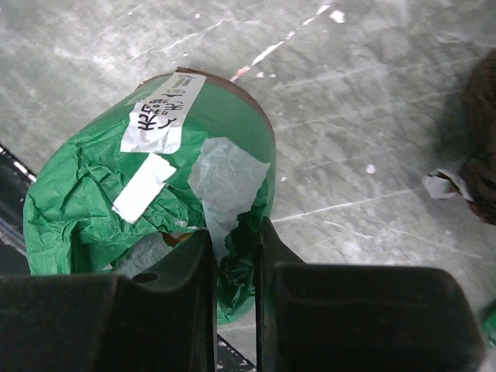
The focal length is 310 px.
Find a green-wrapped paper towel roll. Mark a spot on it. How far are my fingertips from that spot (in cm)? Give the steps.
Where the fingertips would meet: at (247, 218), depth ≈ 14.9 cm
Green-wrapped paper towel roll: at (178, 160), depth ≈ 10.3 cm
Forward = object depth - fingertip depth = 10.3 - 14.9 = -4.6 cm
Right of the fingertips ≈ -2.2 cm
Down from the fingertips ≈ -2.5 cm
Distance = √(forward² + right² + down²) = √((-4.6)² + (-2.2)² + (-2.5)²) = 5.7 cm
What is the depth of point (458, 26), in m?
0.192
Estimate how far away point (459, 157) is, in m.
0.232
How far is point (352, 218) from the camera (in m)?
0.259
